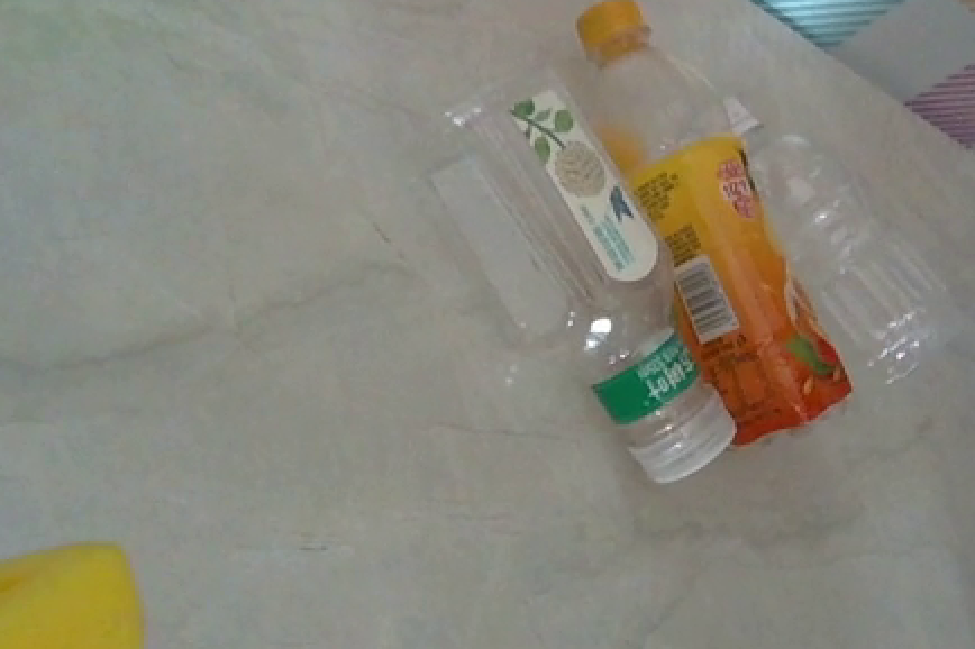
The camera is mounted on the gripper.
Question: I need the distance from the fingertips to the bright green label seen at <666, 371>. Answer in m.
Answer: 0.236 metres

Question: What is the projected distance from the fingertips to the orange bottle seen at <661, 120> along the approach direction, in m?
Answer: 0.298 metres

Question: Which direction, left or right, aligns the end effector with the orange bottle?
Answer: right

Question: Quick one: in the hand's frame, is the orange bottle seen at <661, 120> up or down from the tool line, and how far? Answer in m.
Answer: down: 0.041 metres

